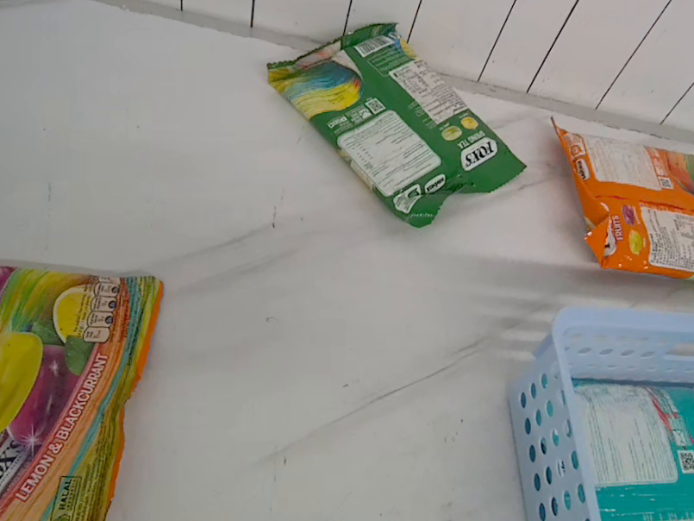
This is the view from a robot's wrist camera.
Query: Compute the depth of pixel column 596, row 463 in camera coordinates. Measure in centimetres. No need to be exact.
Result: 32 cm.
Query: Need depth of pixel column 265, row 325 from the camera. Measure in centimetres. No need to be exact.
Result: 36 cm.
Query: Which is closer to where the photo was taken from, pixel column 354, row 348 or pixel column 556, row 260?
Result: Pixel column 354, row 348.
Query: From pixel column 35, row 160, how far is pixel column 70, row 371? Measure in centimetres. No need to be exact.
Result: 15 cm.
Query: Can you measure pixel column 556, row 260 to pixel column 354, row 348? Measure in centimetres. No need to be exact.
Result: 18 cm.
